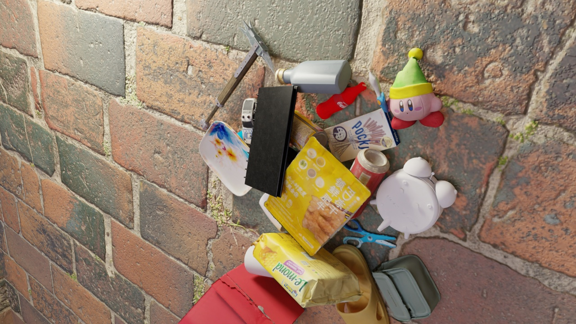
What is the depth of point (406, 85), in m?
0.714
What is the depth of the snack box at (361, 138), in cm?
86.3
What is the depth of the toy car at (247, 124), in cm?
100.6
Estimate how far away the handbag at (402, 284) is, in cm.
88.5
